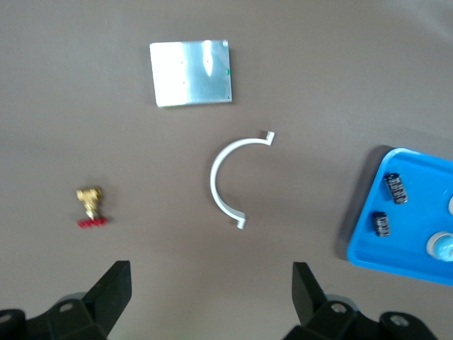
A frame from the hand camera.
the silver plate - width (m)	0.129
the electrolytic capacitor seen at (x=393, y=182) ↔ the silver plate seen at (x=191, y=70) distance (m)	0.450
less depth (the silver plate vs the white curved bracket)	silver plate
